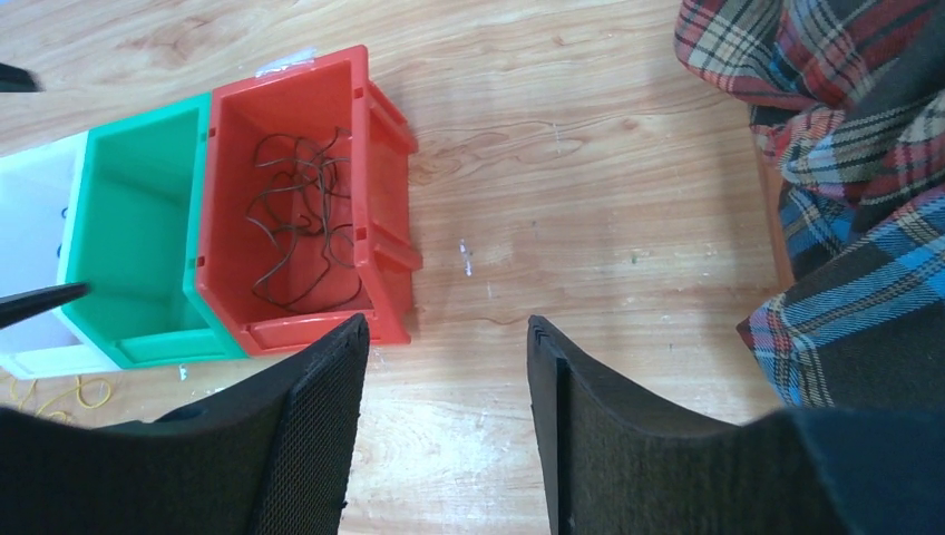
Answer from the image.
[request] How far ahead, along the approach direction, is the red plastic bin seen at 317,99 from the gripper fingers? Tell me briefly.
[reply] 8.5 inches in the pointing direction.
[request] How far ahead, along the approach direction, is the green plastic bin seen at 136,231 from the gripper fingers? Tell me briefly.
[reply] 7.2 inches in the pointing direction.
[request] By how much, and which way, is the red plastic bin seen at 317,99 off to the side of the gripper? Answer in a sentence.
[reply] My estimate is 3.9 inches to the left.
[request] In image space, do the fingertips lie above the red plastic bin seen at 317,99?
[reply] No.
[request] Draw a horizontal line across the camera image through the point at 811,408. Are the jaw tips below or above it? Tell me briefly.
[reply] In the camera image, the jaw tips are above the point at 811,408.
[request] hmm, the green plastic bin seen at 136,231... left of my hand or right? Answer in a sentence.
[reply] That's left.
